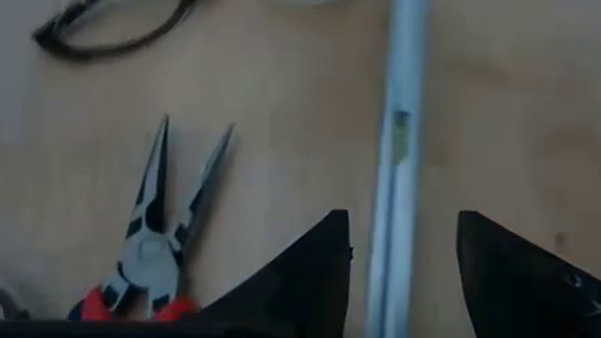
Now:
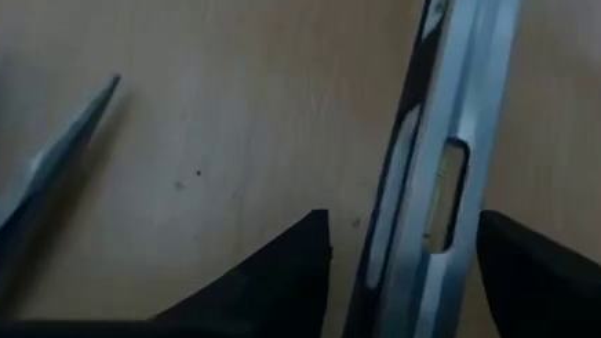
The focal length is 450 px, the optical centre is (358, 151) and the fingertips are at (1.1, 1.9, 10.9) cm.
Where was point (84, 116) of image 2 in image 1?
[220, 143]
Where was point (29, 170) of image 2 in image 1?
[200, 172]
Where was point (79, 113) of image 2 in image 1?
[217, 141]
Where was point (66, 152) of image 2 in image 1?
[215, 161]
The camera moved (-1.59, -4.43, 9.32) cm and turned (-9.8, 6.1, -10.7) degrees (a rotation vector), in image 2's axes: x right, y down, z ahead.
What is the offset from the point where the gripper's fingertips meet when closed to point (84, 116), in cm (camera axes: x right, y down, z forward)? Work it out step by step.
Match in image 1: (220, 143)
Lens distortion: small
Corrected for the turn = (220, 143) rotated by (9.8, -6.1, 10.7) degrees = (173, 31)
Shift in x = 173 - 84 = 89 px
Pixels from centre = 173 - 358 = -185 px
Depth = (focal length * move right - pixels from centre * move ahead) / shift = (450 * (-1.59) - (-185) * 9.32) / 89 = (-715.5 - (-1724.2)) / 89 = 1008.7 / 89 = 11.3 cm
Right of the camera = (x - centre x) * depth / focal length = (84 - 358) * 11.3 / 450 = -6.9 cm
Down from the camera = (y - centre y) * depth / focal length = (116 - 151) * 11.3 / 450 = -0.9 cm
Offset = (right, down, depth) - fingertips = (-6.9, -0.9, 11.3) - (1.1, 1.9, 10.9) = (-8.0, -2.8, 0.4) cm
Is that point where the fingertips would close? no
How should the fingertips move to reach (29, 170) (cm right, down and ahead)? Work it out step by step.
Match in image 1: (200, 172)
Lens distortion: small
Corrected for the turn = (200, 172) rotated by (9.8, -6.1, 10.7) degrees = (148, 58)
Shift in x = 148 - 29 = 119 px
Pixels from centre = 148 - 358 = -210 px
Depth = (focal length * move right - pixels from centre * move ahead) / shift = (450 * (-1.59) - (-210) * 9.32) / 119 = (-715.5 - (-1957.2)) / 119 = 1241.7 / 119 = 10.4 cm
Right of the camera = (x - centre x) * depth / focal length = (29 - 358) * 10.4 / 450 = -7.6 cm
Down from the camera = (y - centre y) * depth / focal length = (170 - 151) * 10.4 / 450 = 0.4 cm
Offset = (right, down, depth) - fingertips = (-7.6, 0.4, 10.4) - (1.1, 1.9, 10.9) = (-8.7, -1.5, -0.5) cm
Is that point where the fingertips would close? no
